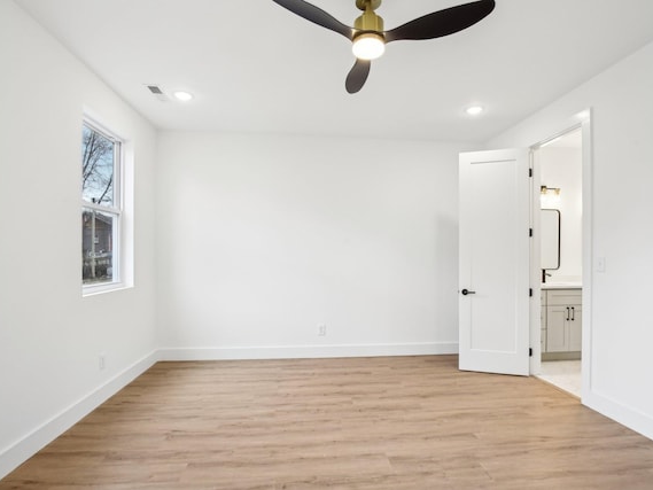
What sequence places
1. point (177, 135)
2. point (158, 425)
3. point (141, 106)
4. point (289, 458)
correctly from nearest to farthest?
point (289, 458)
point (158, 425)
point (141, 106)
point (177, 135)

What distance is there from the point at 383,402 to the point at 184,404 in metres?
1.62

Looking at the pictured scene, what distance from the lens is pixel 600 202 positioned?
8.51 ft

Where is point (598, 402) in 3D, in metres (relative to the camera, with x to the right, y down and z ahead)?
(2.10, 1.21, 2.59)

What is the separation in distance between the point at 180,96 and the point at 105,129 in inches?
27.8

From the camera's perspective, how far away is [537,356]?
339cm

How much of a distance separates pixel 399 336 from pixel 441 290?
757mm

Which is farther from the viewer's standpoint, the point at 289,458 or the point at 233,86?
the point at 233,86

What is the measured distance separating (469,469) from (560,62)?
2.79m

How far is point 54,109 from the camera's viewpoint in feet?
7.52

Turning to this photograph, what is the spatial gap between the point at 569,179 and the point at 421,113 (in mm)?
2532

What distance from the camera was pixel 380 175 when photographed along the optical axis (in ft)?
13.5

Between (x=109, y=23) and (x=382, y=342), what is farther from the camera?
(x=382, y=342)

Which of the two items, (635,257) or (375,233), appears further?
(375,233)

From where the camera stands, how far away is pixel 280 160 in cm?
401

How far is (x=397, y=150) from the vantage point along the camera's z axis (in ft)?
13.5

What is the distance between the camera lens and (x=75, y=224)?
8.23ft

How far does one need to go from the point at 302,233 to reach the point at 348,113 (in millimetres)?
1429

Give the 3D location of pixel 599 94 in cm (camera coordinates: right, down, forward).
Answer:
(212, -117, 259)

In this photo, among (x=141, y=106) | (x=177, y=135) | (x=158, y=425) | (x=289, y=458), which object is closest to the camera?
(x=289, y=458)

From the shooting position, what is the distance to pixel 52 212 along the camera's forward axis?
2267mm

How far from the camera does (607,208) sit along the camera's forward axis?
8.32 feet

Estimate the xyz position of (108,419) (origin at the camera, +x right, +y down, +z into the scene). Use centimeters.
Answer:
(-160, 128, 252)
